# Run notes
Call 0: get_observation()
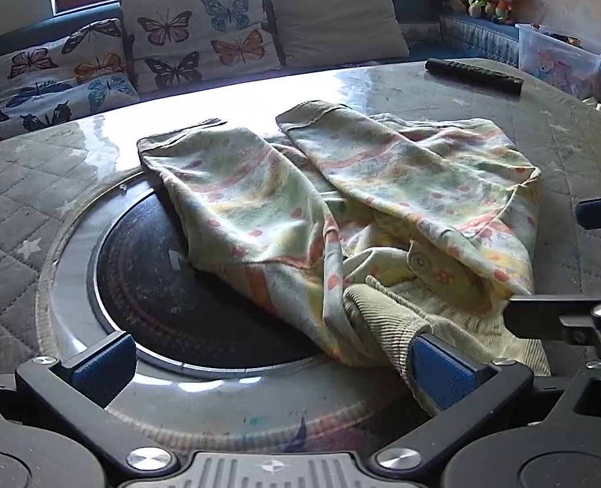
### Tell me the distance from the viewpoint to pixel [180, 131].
17.9 inches

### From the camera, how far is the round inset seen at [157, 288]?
11.2 inches

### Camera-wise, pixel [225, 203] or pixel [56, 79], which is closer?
pixel [225, 203]

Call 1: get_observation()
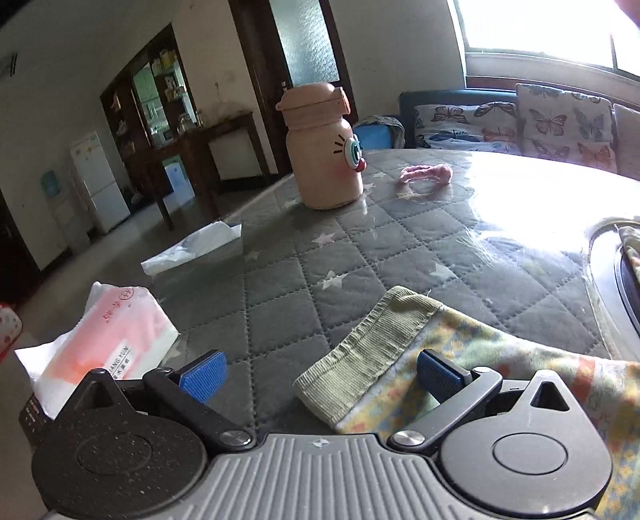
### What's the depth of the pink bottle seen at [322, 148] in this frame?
12.3 inches

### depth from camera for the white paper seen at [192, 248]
14.0 inches

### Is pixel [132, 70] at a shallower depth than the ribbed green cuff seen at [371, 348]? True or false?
false

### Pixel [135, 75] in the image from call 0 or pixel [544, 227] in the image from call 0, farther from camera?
pixel [135, 75] in the image from call 0

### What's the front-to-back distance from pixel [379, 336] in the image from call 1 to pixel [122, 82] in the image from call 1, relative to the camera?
99.5 inches

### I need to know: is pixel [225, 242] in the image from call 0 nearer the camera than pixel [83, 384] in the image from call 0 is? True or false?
false

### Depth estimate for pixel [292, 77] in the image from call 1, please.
85.6 inches

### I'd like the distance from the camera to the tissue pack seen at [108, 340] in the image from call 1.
6.4 inches

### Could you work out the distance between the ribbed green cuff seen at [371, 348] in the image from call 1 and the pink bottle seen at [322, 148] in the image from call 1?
9.4 inches

